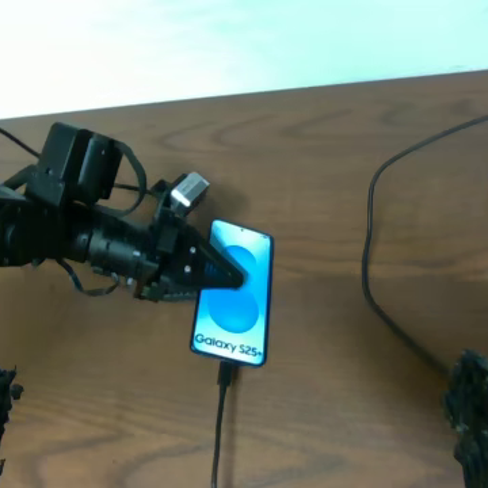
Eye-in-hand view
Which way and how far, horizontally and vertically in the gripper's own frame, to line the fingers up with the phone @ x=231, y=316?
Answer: right 0.5 in, down 7.1 in
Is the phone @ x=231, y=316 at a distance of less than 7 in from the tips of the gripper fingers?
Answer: no
